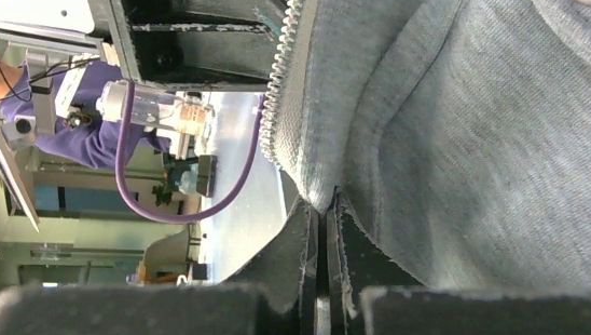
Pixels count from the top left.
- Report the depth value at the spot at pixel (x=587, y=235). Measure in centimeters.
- around 10.1 centimeters
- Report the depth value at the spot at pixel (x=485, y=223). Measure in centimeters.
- around 12.4 centimeters
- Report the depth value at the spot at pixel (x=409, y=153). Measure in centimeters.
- around 13.8 centimeters
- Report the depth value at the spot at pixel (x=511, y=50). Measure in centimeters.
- around 11.6 centimeters
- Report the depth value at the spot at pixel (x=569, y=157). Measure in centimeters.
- around 10.5 centimeters
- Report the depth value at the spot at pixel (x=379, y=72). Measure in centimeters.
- around 13.0 centimeters
